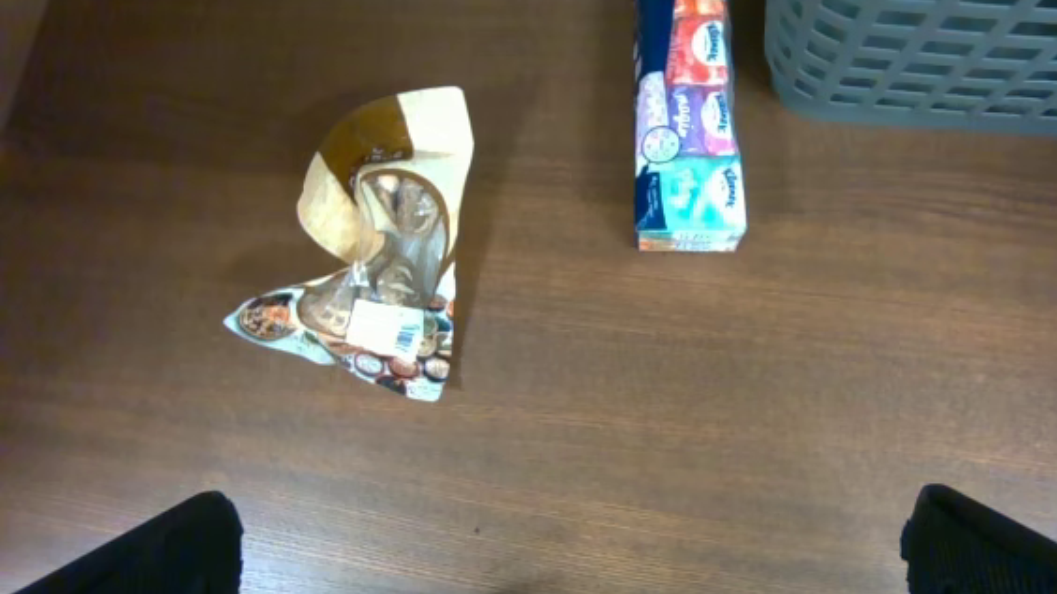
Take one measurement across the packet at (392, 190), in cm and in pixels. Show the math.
Actual span ≈ 19.9 cm
Edges: (331, 363), (428, 90)
Span in the image = sqrt((428 - 331)^2 + (363 - 90)^2) = 290 px
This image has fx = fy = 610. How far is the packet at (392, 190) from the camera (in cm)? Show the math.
Distance = focal length * actual span / span in the image = 610 * 19.9 / 290 = 41.9 cm
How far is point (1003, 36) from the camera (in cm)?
33.3
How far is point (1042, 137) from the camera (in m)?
0.454
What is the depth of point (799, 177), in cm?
45.9
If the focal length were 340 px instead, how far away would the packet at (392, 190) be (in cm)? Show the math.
Distance = focal length * actual span / span in the image = 340 * 19.9 / 290 = 23.3 cm
